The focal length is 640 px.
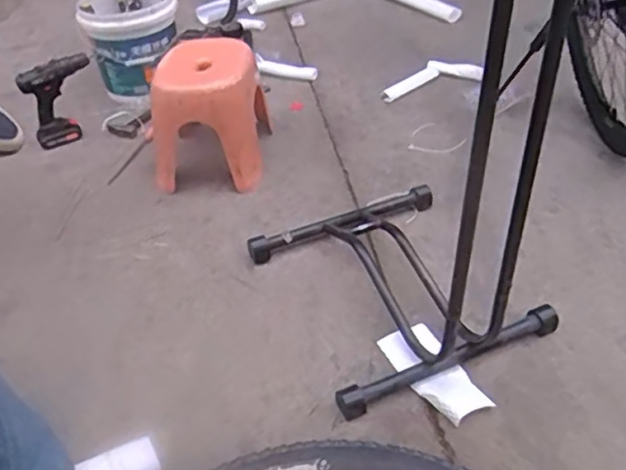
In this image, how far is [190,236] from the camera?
1330 millimetres

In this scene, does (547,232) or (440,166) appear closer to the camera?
(547,232)

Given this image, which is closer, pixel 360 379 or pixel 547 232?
pixel 360 379

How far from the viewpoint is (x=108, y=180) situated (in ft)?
4.95

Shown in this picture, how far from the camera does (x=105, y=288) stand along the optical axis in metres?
1.24

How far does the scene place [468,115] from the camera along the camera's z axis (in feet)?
5.53

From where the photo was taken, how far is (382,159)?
1.52 meters

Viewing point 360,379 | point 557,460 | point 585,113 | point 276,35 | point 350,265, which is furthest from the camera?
point 276,35

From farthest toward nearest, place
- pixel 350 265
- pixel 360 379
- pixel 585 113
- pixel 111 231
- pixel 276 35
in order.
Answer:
pixel 276 35 > pixel 585 113 > pixel 111 231 > pixel 350 265 > pixel 360 379

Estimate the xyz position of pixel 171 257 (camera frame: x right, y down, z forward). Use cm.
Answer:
(-28.1, 4.5, 127.6)

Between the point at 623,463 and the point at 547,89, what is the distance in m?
0.54

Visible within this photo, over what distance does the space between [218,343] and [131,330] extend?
0.17 metres

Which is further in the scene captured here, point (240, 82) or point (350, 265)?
point (240, 82)

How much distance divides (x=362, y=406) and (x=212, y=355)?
276 mm

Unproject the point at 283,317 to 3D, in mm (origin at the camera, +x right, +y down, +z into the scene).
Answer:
(-52, 146, 1130)

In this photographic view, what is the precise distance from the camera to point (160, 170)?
1.47 meters

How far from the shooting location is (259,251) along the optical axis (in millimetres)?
1254

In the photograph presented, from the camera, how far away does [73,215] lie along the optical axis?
55.73 inches

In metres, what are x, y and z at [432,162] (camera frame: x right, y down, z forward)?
(0.274, -0.166, 1.482)

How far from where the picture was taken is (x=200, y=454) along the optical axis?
0.93 meters

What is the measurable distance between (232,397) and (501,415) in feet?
1.35

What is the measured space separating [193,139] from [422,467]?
1.04 metres

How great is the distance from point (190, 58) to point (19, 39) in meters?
1.09
